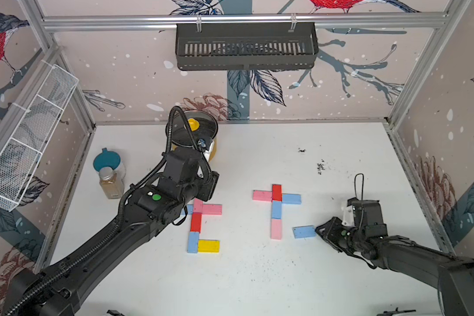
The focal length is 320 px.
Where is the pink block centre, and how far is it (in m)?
(208, 208), 0.980 m
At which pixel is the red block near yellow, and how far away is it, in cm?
(277, 193), 101.9 cm
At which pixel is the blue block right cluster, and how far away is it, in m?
(296, 199), 1.000 m
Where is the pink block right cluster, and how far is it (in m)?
(257, 195), 1.015 m
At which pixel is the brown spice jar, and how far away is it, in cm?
(111, 180), 96.3 cm
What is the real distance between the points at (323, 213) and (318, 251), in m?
0.124
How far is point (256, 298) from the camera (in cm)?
83.4
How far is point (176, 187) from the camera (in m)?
0.607
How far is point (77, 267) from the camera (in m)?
0.446
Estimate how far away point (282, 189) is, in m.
1.033
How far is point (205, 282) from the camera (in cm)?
85.5
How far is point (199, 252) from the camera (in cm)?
90.2
